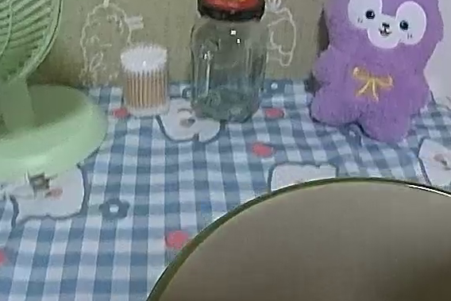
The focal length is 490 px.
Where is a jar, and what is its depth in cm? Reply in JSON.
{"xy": [226, 43], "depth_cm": 47.8}
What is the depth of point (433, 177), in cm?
46.9
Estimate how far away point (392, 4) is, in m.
0.452
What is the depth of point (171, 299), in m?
0.100
